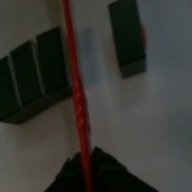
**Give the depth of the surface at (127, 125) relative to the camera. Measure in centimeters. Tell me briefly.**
It's about 23.8 cm away.

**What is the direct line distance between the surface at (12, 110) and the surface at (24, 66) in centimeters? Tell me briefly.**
Straight line: 2.9 cm.

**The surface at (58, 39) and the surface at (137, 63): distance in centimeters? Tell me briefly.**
Straight line: 6.5 cm.

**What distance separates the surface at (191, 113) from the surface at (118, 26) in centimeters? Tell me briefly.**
About 8.3 cm.

